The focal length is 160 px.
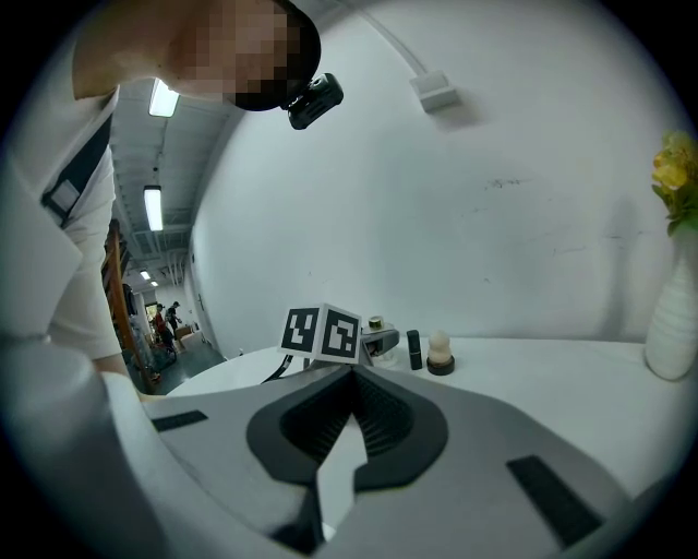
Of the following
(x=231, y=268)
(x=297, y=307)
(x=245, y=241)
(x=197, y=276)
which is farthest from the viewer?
(x=197, y=276)

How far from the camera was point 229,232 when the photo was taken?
97.0cm

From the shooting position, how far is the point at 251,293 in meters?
0.89

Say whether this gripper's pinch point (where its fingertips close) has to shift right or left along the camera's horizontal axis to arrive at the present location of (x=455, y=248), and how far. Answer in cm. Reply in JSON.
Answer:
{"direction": "right", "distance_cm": 22.5}

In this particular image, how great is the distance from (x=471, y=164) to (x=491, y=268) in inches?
8.55

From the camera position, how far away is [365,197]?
15.70 inches

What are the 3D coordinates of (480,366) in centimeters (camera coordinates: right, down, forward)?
(24.1, 16.1, 23.8)

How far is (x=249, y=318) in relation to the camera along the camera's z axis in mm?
990

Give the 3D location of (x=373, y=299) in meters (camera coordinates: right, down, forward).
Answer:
(0.062, 0.055, 0.442)

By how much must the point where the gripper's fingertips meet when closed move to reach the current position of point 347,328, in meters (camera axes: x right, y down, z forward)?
(0.003, 0.009, 0.098)

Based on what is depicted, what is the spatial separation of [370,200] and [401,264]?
0.18 meters

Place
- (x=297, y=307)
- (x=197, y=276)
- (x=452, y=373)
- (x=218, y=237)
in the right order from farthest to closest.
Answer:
(x=197, y=276) > (x=218, y=237) > (x=452, y=373) > (x=297, y=307)

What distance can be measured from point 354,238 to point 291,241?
282mm

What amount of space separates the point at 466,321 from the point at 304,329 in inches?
13.29

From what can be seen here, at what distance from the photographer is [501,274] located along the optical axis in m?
0.26

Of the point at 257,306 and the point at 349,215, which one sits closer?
the point at 349,215

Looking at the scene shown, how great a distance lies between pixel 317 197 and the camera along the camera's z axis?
48.6 centimetres

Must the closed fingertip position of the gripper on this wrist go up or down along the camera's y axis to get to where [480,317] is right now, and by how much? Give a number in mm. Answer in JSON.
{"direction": "down", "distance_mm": 28}

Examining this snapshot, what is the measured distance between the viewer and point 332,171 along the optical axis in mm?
439

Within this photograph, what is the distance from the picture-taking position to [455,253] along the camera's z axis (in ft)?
1.02

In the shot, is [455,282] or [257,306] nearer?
[455,282]

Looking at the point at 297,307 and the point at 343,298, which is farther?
the point at 343,298

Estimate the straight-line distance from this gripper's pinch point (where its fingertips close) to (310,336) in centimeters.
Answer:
8.3

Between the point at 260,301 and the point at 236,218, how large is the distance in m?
0.55

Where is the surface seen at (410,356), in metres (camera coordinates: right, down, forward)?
(0.113, 0.145, 0.284)

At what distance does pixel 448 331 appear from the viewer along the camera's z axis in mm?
341

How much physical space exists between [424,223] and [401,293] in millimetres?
172
